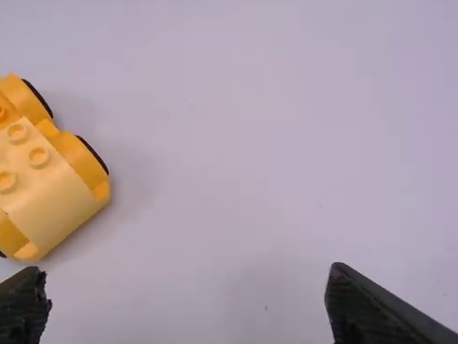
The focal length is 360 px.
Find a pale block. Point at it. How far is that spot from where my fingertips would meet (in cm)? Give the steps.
Where the fingertips would meet: pixel (186, 285), depth ≈ 9.5 cm
Pale block: pixel (33, 178), depth ≈ 14.9 cm
Ahead = object depth - fingertip depth = 14.9 - 9.5 = 5.4 cm
Right of the fingertips ≈ -6.4 cm
Down from the fingertips ≈ -2.5 cm
Distance = sqrt(ahead^2 + right^2 + down^2) = sqrt(5.4^2 + (-6.4)^2 + (-2.5)^2) = 8.7 cm
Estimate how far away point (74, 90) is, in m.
0.218
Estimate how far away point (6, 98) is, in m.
0.184
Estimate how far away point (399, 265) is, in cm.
17.6
